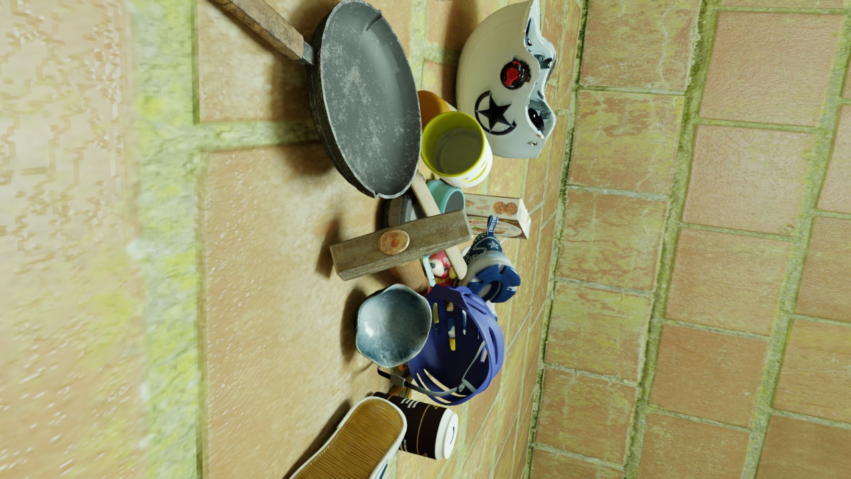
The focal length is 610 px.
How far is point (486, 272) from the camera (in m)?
1.036
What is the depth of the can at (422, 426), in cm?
86.3
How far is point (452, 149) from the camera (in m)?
0.755
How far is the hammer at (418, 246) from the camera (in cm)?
81.6
